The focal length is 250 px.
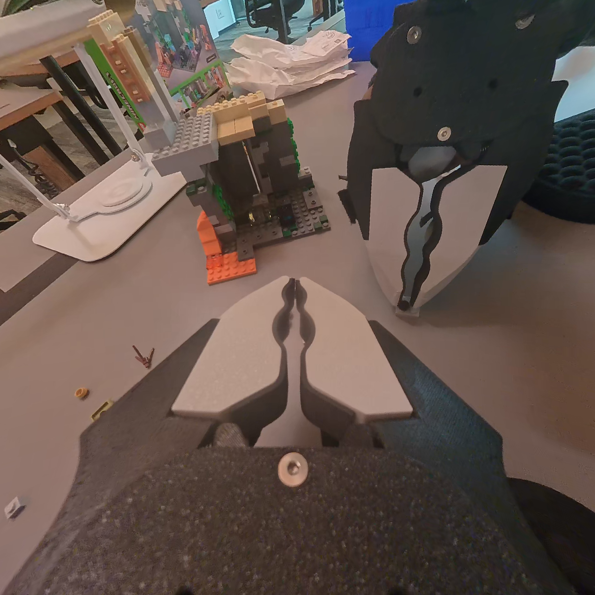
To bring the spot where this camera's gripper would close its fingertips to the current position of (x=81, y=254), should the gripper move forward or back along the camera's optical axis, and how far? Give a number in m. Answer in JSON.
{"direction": "forward", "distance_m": 0.154}

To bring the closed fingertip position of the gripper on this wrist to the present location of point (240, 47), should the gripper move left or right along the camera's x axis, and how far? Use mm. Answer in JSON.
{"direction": "left", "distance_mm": 120}

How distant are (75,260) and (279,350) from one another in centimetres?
34.6

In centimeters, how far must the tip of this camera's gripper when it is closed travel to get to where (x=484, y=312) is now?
14.1

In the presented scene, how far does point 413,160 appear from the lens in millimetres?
148

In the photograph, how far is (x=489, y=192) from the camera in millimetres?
130

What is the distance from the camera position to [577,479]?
0.12 m

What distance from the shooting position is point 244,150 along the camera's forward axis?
0.833 ft

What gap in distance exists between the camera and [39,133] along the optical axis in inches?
45.41

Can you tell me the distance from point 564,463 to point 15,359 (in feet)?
1.34

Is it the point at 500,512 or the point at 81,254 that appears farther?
the point at 81,254

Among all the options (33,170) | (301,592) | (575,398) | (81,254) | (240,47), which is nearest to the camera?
(301,592)

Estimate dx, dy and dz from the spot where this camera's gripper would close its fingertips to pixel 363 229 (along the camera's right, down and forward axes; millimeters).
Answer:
(43, -33, 13)

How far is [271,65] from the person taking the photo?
481 millimetres

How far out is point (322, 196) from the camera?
0.29m

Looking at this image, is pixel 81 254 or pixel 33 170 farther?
pixel 33 170

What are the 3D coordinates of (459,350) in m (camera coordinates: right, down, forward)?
(0.108, 0.036, 0.166)

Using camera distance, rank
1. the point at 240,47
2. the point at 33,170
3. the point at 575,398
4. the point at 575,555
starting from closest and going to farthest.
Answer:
the point at 575,555
the point at 575,398
the point at 240,47
the point at 33,170

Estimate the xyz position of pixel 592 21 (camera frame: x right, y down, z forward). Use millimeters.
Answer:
(161, -150, 136)

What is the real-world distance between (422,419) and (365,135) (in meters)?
0.14

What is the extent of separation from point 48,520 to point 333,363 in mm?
214

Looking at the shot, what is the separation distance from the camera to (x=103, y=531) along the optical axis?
0.04m

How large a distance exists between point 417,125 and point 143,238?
304 millimetres

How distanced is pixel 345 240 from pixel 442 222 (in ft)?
0.35

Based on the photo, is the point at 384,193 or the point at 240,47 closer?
the point at 384,193

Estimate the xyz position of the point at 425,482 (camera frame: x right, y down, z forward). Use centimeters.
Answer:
(2.4, 3.5, 4.8)

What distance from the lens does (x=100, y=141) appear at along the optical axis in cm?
238.4
